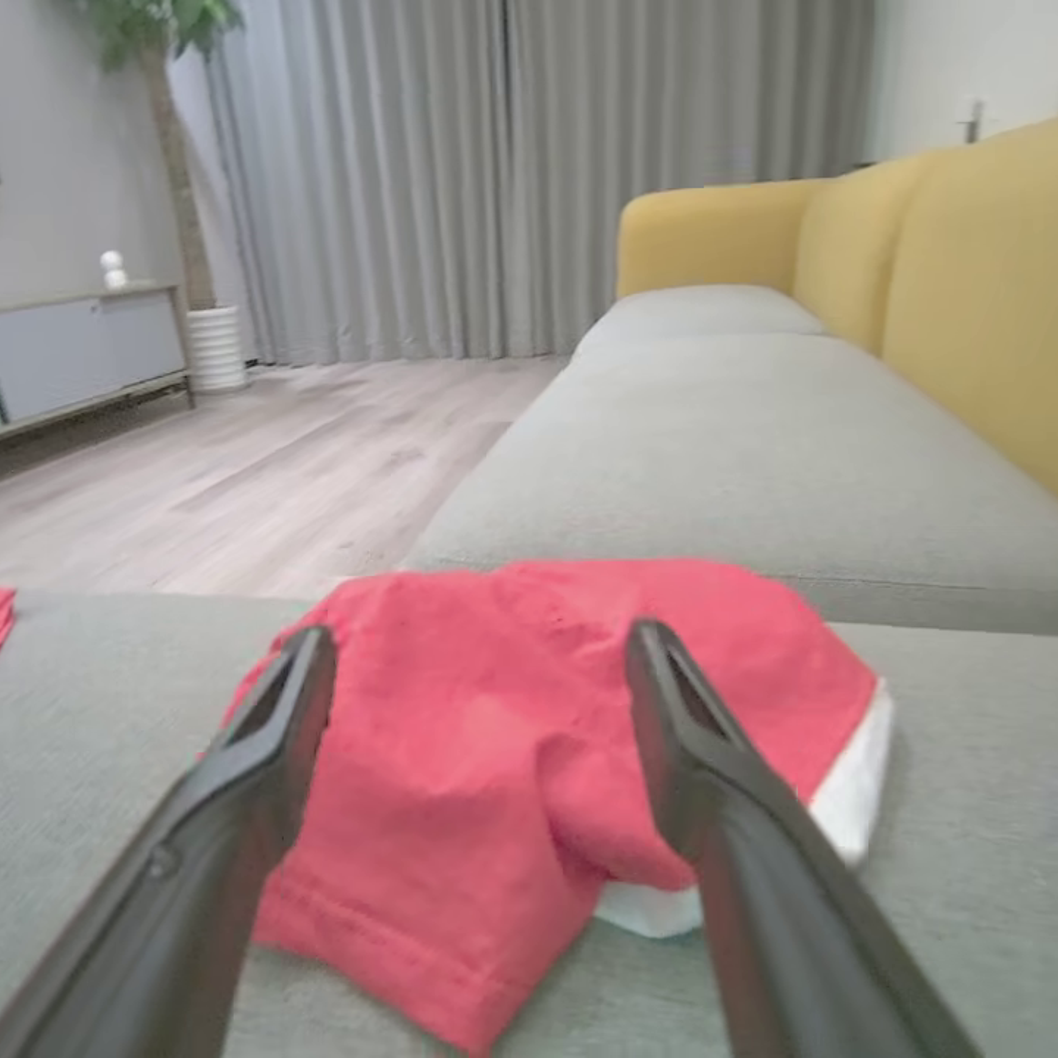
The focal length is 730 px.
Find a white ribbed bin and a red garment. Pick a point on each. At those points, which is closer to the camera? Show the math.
White ribbed bin: at (216, 376), depth ≈ 319.6 cm
Red garment: at (478, 813), depth ≈ 19.8 cm
Comparison: 19.8 < 319.6
Closer to the camera: red garment
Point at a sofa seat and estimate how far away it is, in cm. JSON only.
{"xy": [745, 450], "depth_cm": 66.7}
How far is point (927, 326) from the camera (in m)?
1.071
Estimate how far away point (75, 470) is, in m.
2.233
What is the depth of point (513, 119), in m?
3.159
